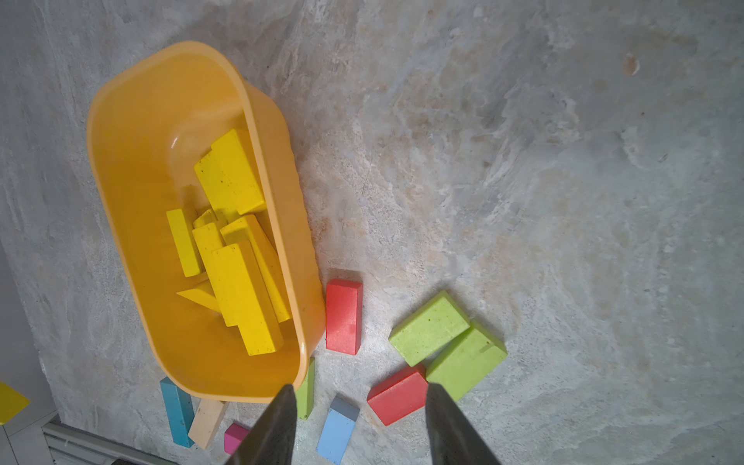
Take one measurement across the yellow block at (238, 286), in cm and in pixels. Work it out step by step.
Physical size ≈ 8.9 cm
Edges: (225, 246), (262, 353)
Size in the image = √((262 − 225)² + (353 − 246)²) = 113 px
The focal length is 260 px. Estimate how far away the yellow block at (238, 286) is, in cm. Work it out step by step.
Depth = focal length × physical size ÷ size in the image = 260 × 8.9 ÷ 113 = 20.5 cm
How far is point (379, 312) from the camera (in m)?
0.235
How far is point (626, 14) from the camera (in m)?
0.151
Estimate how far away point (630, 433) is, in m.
0.192
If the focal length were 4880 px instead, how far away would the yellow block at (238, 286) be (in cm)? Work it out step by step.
Depth = focal length × physical size ÷ size in the image = 4880 × 8.9 ÷ 113 = 384.4 cm
